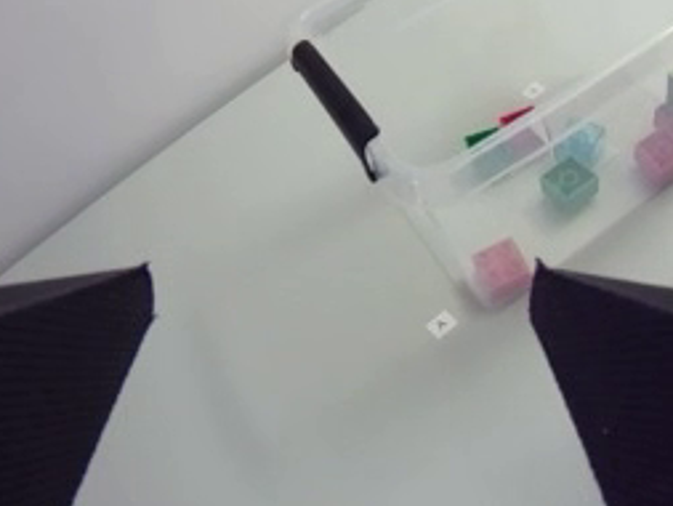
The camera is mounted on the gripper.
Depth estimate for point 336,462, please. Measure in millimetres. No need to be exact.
387 mm

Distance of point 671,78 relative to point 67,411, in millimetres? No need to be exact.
336 mm

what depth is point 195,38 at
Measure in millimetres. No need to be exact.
599 mm

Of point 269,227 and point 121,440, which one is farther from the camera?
point 269,227

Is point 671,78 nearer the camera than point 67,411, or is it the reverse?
point 67,411

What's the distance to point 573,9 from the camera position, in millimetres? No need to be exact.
433 mm

